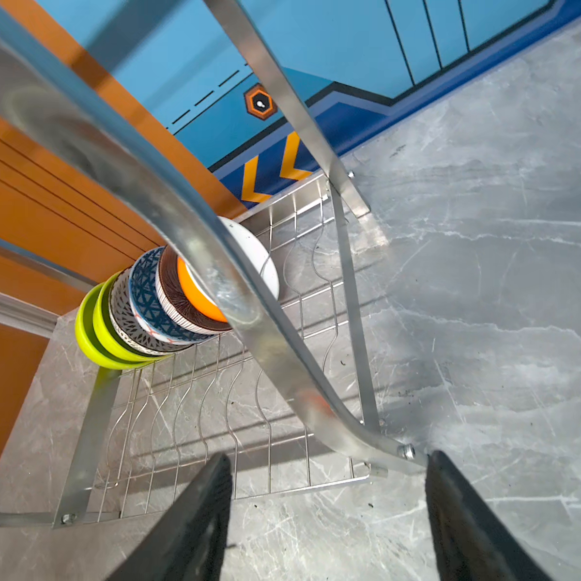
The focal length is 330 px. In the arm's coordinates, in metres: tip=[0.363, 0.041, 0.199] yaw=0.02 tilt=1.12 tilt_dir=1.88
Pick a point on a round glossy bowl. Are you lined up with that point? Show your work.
Round glossy bowl: pixel (91, 347)
Going straight down, the gripper lands at: (463, 497)
Offset right in the image ≈ -0.359 m
Offset up in the image ≈ 0.135 m
Image right, in the arm's axes = (cos(yaw), sin(yaw)) = (cos(0.02), sin(0.02)) = (1.000, 0.020)
Image up, in the arm's axes = (-sin(yaw), cos(yaw)) = (-0.020, 1.000)
Move = offset right × image right + offset up × image up = -0.359 × (1.000, 0.020) + 0.135 × (-0.020, 1.000) = (-0.362, 0.128) m
Goal = tip + move = (0.363, 0.041) + (-0.362, 0.128) = (0.001, 0.169) m
Distance to move = √((-0.362)² + 0.128²) = 0.384 m
Lined up (within 0.02 m)? 0.384 ≥ 0.02, so no
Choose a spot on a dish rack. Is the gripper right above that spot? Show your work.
Dish rack: pixel (265, 396)
Going straight down, the gripper lands at: (463, 497)
Offset right in the image ≈ -0.191 m
Offset up in the image ≈ 0.090 m
Image right, in the arm's axes = (cos(yaw), sin(yaw)) = (cos(0.02), sin(0.02)) = (1.000, 0.020)
Image up, in the arm's axes = (-sin(yaw), cos(yaw)) = (-0.020, 1.000)
Move = offset right × image right + offset up × image up = -0.191 × (1.000, 0.020) + 0.090 × (-0.020, 1.000) = (-0.193, 0.086) m
Goal = tip + move = (0.363, 0.041) + (-0.193, 0.086) = (0.170, 0.127) m
Distance to move = √((-0.193)² + 0.086²) = 0.211 m
Lined up (within 0.02 m)? 0.211 ≥ 0.02, so no
